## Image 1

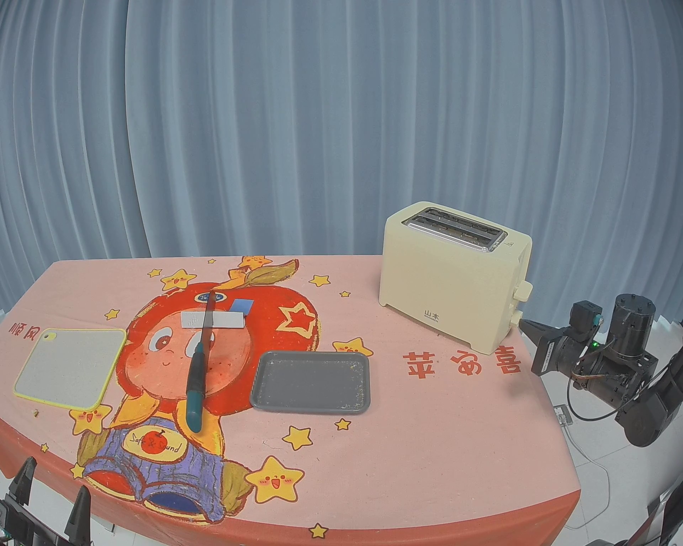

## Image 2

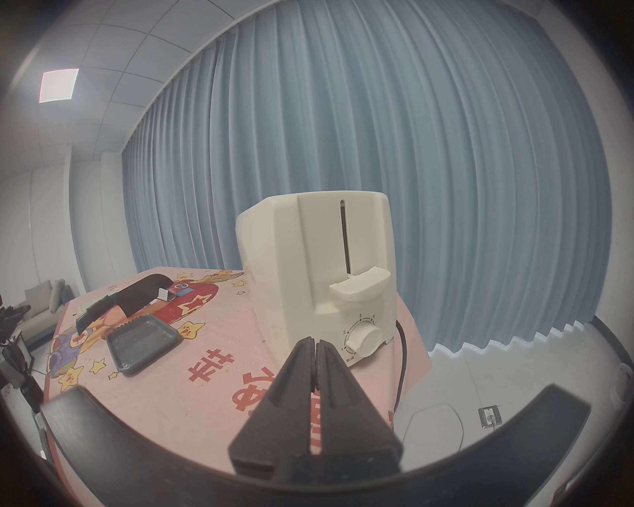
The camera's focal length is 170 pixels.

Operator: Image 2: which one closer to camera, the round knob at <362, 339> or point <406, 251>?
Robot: the round knob at <362, 339>
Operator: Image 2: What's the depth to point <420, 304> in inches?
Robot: 35.1 inches
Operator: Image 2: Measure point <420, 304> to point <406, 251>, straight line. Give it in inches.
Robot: 13.4 inches
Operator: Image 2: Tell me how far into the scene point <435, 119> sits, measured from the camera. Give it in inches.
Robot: 24.3 inches
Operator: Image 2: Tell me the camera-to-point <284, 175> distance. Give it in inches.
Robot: 36.8 inches
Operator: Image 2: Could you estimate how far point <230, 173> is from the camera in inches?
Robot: 43.3 inches
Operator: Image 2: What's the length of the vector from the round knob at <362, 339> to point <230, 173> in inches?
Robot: 52.9 inches
